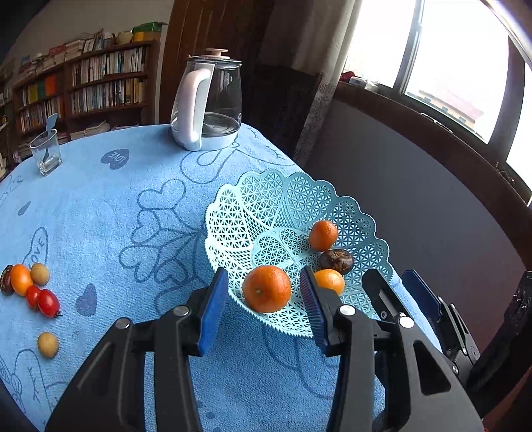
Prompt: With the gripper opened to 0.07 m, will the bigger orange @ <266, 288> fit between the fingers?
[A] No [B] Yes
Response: B

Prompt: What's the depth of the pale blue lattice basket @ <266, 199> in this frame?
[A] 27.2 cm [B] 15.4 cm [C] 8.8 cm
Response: A

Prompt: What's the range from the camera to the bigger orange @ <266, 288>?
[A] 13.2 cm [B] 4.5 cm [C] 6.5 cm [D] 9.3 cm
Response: A

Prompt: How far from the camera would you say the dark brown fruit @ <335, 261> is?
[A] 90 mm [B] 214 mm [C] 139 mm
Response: B

